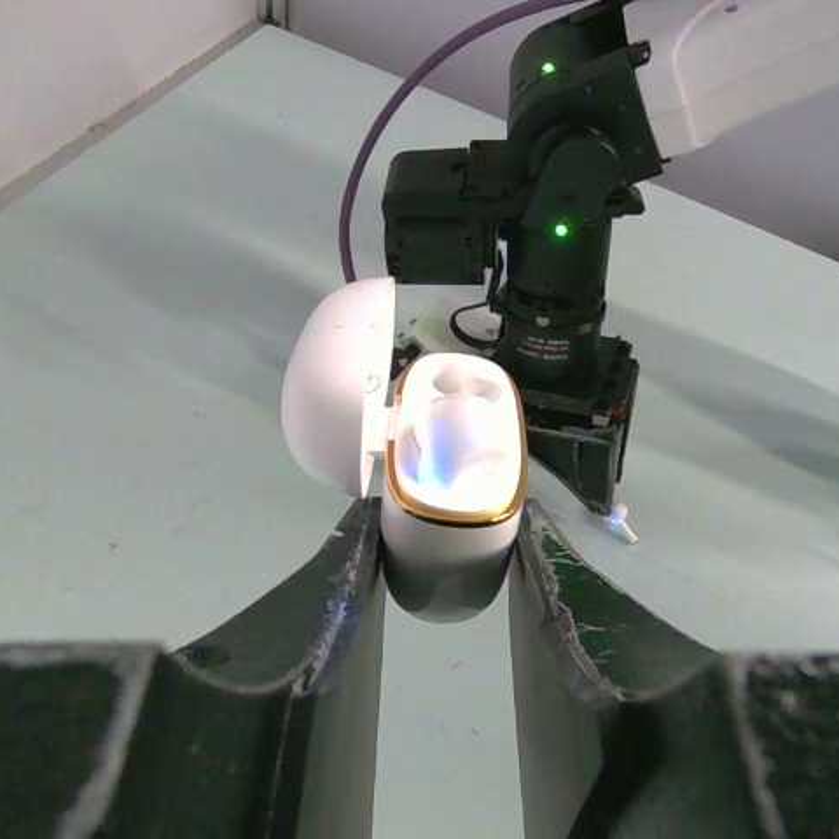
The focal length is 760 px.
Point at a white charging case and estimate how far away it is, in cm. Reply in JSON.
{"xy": [444, 437], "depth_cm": 11.7}
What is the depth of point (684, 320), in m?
0.658
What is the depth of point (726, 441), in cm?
58.4
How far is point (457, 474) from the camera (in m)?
0.115
